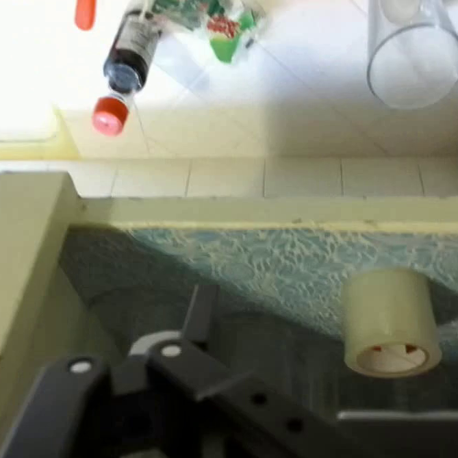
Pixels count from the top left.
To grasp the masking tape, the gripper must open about 5.8 cm.
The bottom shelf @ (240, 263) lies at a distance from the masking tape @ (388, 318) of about 9.7 cm.
